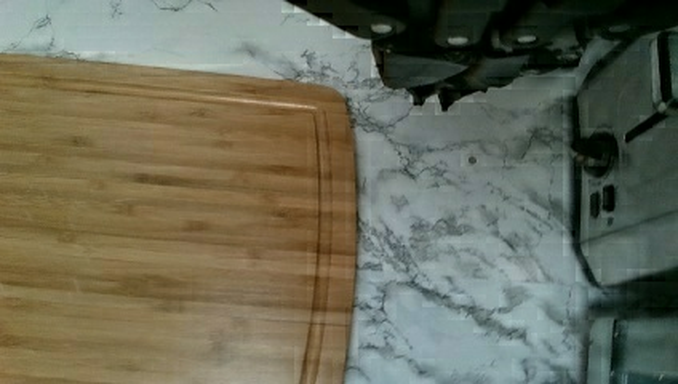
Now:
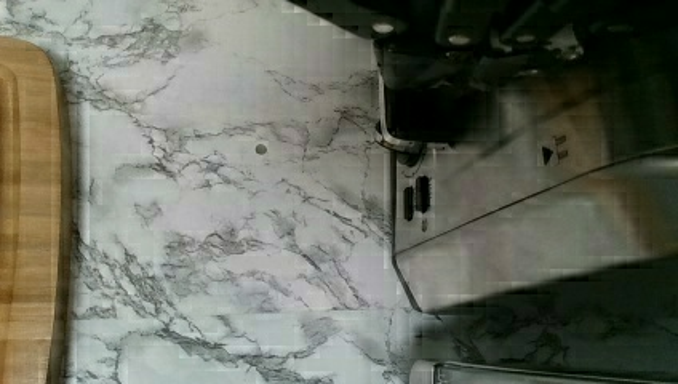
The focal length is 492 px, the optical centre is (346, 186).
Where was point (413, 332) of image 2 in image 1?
[587, 304]
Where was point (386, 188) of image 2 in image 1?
[566, 192]
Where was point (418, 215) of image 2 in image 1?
[604, 213]
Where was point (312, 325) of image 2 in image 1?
[511, 291]
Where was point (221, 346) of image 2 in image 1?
[448, 297]
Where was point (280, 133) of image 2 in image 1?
[486, 148]
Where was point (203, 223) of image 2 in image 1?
[434, 211]
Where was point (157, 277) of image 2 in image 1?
[406, 246]
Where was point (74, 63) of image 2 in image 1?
[349, 99]
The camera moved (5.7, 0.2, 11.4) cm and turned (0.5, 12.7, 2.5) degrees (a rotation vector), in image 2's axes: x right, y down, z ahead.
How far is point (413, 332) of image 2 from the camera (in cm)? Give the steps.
Same point in image 1: (587, 304)
Lens distortion: small
Corrected for the turn = (587, 304) rotated by (-0.5, -12.7, -2.5) degrees = (468, 292)
Disparity in x = 468 - 413 = 55 px
Pixels from centre = 468 - 346 = 122 px
Depth = (focal length × move right - pixels from centre × move ahead) / disparity = (492 × 5.7 - 122 × 11.4) / 55 = (2804.4 - 1390.8) / 55 = 1413.6 / 55 = 25.7 cm
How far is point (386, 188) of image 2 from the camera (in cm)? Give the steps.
Same point in image 1: (566, 192)
Lens distortion: small
Corrected for the turn = (566, 192) rotated by (-0.5, -12.7, -2.5) degrees = (445, 189)
Disparity in x = 445 - 386 = 59 px
Pixels from centre = 445 - 346 = 99 px
Depth = (focal length × move right - pixels from centre × move ahead) / disparity = (492 × 5.7 - 99 × 11.4) / 59 = (2804.4 - 1128.6) / 59 = 1675.8 / 59 = 28.4 cm
